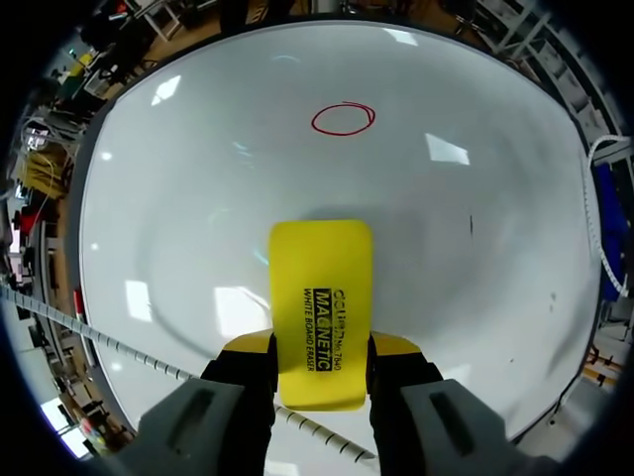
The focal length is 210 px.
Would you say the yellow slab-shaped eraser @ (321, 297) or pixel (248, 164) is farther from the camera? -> Pixel (248, 164).
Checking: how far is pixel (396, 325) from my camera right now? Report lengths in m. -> Around 0.118 m.
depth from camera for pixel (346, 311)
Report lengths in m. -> Around 0.087 m.
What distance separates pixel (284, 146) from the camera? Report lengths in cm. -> Around 12.6 cm.
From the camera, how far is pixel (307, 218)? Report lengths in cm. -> Around 12.4 cm.
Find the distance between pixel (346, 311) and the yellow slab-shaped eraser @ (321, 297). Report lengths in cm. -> Around 1.3 cm.
